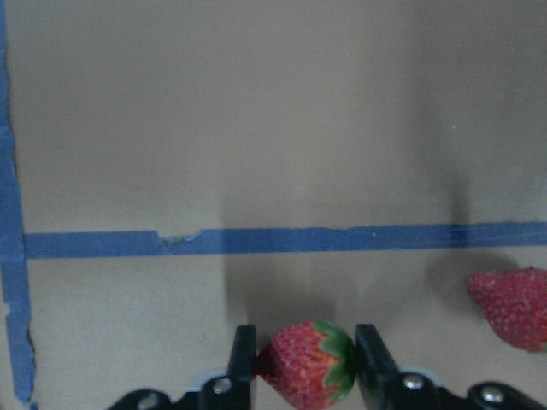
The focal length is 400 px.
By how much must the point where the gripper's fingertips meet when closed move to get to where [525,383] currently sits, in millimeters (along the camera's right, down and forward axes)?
(97, 19, 11)

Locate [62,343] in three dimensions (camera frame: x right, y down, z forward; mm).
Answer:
(-82, 53, 154)

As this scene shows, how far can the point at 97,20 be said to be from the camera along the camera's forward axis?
138 mm

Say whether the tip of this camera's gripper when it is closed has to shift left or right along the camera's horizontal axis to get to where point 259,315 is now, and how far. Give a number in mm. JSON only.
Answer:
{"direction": "left", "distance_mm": 18}

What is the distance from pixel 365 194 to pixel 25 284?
0.439 ft

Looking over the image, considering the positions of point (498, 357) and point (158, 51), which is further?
point (498, 357)

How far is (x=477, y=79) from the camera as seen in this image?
0.15m

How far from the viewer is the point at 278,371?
0.14 metres

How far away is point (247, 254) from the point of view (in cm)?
15.4

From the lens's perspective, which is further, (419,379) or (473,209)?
(473,209)

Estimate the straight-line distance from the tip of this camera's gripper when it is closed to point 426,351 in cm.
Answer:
5.1

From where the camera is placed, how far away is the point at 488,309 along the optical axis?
0.15 metres

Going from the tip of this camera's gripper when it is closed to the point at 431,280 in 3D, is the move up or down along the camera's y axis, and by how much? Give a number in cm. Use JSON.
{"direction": "up", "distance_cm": 2.8}

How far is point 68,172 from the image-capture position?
145mm

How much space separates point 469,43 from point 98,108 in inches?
5.45

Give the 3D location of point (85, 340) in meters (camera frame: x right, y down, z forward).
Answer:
(-0.073, 0.052, 0.154)

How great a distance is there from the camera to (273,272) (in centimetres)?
15.6

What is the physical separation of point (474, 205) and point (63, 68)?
0.16 m

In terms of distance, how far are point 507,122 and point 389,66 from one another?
0.05 meters

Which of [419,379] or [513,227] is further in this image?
[513,227]

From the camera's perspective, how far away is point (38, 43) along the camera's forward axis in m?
0.14

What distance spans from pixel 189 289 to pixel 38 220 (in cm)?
6.1

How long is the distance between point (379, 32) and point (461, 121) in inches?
1.81

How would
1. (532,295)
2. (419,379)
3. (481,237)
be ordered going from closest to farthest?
1. (419,379)
2. (532,295)
3. (481,237)

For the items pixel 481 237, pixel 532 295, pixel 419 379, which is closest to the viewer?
pixel 419 379

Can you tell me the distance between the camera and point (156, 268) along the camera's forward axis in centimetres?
15.2

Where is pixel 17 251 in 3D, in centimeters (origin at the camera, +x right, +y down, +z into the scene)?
(-9.6, 1.7, 14.7)
